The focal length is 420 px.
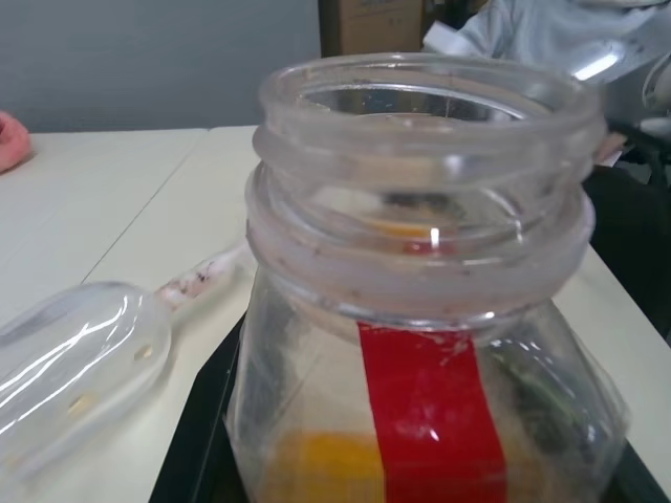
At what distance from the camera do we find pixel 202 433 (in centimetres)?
6.1

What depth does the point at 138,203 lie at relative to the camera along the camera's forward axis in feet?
1.332

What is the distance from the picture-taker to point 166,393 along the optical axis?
224 mm

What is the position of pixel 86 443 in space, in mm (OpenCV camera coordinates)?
(-125, 95, 204)

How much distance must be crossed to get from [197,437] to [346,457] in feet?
0.074

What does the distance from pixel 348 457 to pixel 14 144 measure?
62.8 centimetres

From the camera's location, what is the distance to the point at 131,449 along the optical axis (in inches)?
7.91

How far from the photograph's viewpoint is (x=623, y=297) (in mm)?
264

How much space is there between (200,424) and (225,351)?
0.015 m

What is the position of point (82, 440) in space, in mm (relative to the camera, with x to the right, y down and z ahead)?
(-123, 90, 198)

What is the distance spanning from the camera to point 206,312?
0.270 metres

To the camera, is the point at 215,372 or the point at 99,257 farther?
the point at 99,257

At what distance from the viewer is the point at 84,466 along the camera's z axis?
7.67 inches

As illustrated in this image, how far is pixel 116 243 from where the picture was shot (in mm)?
349

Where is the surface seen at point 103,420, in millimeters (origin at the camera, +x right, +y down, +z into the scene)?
(-113, 81, 198)

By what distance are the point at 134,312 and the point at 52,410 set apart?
53 millimetres

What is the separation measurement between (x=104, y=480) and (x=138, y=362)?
5.5 cm

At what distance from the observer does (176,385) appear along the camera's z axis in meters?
0.228

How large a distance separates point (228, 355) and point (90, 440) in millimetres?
187
